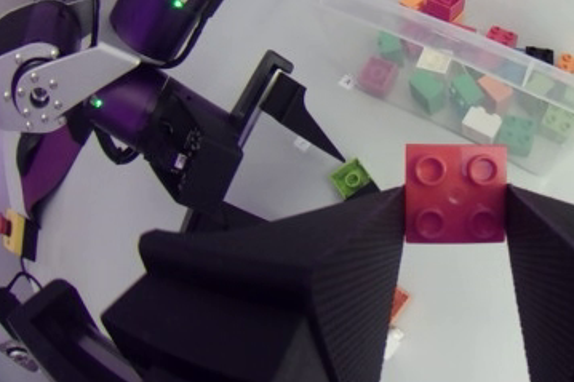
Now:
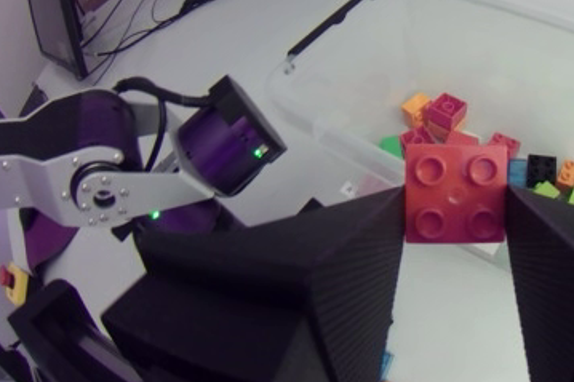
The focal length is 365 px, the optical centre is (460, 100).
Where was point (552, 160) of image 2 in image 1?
[549, 52]
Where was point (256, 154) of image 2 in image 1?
moved
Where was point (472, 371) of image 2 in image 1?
[469, 263]
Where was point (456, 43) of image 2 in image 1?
out of view
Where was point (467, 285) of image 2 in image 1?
hidden
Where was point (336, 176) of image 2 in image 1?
[334, 71]
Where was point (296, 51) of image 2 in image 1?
out of view
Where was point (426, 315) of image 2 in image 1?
hidden
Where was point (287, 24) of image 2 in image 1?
out of view
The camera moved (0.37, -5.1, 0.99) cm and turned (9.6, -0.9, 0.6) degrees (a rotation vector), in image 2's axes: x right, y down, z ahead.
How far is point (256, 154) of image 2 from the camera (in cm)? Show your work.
Match in image 1: it moved, so can't triangulate
Depth ≈ 19.3 cm
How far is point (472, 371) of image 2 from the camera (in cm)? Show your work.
Match in image 1: (469, 263)
Lens distortion: too large to triangulate
Depth ≈ 25.6 cm
